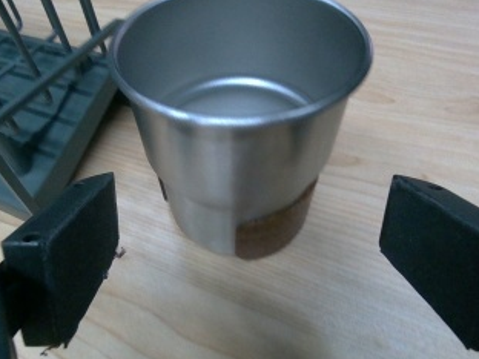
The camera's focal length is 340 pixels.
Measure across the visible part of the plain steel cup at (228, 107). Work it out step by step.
Physical size ≈ 7.2 cm
Opposite edges: (109, 56), (331, 151)
Size in the image = √((331 − 109)² + (151 − 56)²) = 241 px
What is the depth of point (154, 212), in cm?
16.2
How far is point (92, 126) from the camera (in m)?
0.168
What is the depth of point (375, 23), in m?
0.262
